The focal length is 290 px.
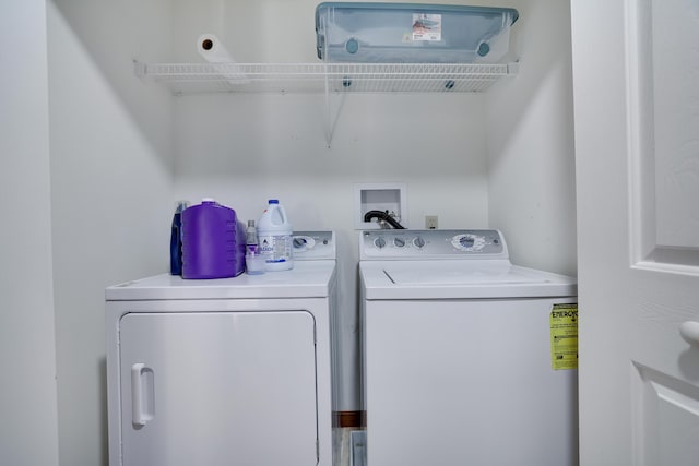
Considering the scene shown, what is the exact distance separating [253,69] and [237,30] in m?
0.36

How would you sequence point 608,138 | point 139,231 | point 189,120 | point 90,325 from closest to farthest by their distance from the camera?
point 608,138, point 90,325, point 139,231, point 189,120

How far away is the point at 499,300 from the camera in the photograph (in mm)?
937

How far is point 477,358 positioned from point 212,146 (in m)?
1.84

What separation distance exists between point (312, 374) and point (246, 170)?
138cm

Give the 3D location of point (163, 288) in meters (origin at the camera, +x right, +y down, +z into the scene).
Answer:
(-0.60, 0.18, 0.93)

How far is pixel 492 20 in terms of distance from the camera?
4.59 ft

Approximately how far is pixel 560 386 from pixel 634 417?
0.22m

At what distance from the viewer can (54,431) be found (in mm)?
954

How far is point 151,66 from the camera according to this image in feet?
4.73

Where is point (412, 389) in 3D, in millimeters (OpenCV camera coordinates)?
(199, 494, 919)

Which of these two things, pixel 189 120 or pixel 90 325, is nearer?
pixel 90 325

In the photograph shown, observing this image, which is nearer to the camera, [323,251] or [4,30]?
[4,30]

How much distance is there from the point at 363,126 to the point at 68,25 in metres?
1.39

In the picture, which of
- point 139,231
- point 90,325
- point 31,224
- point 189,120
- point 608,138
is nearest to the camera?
point 608,138

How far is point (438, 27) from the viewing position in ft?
4.54

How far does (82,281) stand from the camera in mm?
1079

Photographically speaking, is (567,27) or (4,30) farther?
(567,27)

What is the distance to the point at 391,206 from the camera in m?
1.92

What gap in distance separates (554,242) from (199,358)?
150 cm

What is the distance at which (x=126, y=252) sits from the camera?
1334 mm

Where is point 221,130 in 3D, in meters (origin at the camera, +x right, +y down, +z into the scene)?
(-0.82, -0.65, 1.85)

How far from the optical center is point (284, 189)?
6.14 feet
